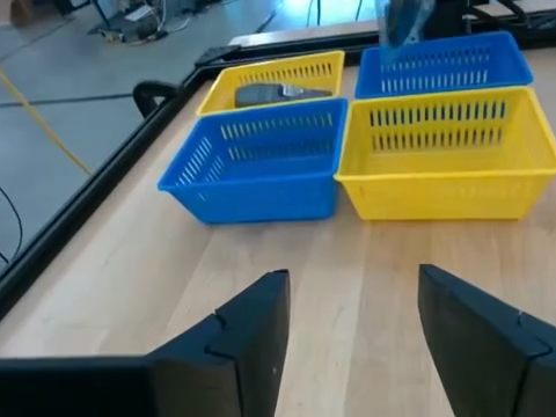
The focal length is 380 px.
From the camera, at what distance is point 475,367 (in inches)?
2.77

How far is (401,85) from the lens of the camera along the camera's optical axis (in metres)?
0.409

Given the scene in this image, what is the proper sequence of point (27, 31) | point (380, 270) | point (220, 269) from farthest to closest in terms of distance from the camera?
point (27, 31) > point (220, 269) > point (380, 270)

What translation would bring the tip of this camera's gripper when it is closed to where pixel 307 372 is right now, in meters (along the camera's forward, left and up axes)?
(0.125, 0.003, -0.082)

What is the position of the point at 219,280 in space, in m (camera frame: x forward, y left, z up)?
(0.307, 0.046, -0.058)

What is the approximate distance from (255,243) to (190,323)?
8.2cm

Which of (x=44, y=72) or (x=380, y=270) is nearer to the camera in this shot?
(x=380, y=270)

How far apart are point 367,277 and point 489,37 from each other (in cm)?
27.5

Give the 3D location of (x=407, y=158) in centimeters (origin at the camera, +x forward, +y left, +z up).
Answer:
(34.4, -12.2, 4.8)

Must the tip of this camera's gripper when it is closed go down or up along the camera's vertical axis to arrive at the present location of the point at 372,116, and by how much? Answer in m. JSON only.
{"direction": "up", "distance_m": 0.104}

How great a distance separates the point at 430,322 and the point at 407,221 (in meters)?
0.214

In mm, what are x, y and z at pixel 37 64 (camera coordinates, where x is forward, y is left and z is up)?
(4348, 2586, 1563)

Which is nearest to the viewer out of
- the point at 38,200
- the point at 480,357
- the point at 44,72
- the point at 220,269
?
the point at 480,357

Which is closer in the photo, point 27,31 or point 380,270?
point 380,270

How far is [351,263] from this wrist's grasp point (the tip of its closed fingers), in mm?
179

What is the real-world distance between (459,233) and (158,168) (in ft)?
1.126

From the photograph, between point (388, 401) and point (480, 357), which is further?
point (388, 401)

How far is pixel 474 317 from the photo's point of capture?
7.0cm

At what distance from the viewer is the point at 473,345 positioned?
7.1cm

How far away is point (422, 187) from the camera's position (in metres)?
0.250

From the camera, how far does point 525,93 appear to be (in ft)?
0.916

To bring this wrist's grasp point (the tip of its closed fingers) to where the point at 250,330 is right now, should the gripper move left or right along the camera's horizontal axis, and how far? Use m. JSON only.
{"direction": "left", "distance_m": 0.026}

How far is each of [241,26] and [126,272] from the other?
3708 millimetres

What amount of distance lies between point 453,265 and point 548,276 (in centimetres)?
6.0

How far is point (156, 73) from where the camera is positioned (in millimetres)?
3219

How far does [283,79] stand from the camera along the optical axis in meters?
0.463

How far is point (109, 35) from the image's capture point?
14.103ft
